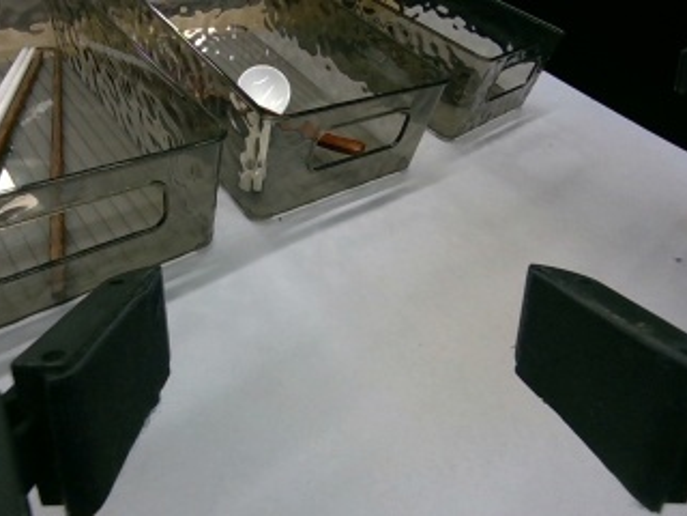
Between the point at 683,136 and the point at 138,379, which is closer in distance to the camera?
the point at 138,379

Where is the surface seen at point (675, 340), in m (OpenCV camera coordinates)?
(0.049, 0.012, 0.073)

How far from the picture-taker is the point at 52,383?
0.059 metres

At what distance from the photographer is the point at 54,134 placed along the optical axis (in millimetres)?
295

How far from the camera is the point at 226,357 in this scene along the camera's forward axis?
0.227 meters

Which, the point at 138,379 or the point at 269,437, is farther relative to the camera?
the point at 269,437

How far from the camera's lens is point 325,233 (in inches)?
12.01

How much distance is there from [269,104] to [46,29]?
192 mm

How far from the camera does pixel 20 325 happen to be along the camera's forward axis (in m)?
0.208

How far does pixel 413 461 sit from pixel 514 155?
314 mm

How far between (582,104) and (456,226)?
0.334m

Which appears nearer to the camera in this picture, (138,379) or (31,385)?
(31,385)

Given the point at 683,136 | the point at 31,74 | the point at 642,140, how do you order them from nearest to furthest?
the point at 31,74, the point at 642,140, the point at 683,136

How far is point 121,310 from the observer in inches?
3.02

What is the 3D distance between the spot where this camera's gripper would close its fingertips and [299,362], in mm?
133

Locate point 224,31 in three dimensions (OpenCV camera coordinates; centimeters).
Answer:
(-12.1, -22.9, 46.1)

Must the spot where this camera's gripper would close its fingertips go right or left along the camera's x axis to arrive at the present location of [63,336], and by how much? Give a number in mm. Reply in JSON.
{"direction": "left", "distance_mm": 44}

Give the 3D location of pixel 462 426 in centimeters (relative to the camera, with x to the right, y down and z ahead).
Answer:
(5.9, 8.4, 23.7)

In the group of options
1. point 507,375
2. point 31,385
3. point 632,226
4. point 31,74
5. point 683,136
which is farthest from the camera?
point 683,136

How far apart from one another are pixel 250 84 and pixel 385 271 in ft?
0.622

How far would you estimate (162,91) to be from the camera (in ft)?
0.841

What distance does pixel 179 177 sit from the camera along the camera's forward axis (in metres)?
0.215

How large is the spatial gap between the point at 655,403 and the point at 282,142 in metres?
0.216

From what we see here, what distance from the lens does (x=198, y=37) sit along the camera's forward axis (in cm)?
43.9

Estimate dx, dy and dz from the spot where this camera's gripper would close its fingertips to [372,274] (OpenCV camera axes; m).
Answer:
(0.017, 0.002, 0.178)

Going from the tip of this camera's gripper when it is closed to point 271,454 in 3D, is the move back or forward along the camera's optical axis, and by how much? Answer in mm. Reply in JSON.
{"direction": "forward", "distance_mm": 88}

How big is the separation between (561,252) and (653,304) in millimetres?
69
